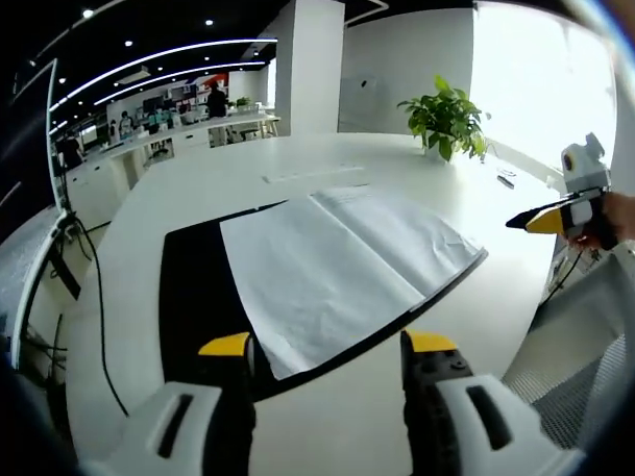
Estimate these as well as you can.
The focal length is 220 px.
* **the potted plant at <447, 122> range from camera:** 647 millimeters
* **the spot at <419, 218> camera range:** 374 millimeters
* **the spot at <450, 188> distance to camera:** 553 millimeters
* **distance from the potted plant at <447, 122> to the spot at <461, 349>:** 811 millimeters
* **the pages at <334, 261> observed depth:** 285 millimeters
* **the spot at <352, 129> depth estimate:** 3354 millimeters
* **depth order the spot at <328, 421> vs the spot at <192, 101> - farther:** the spot at <192, 101>
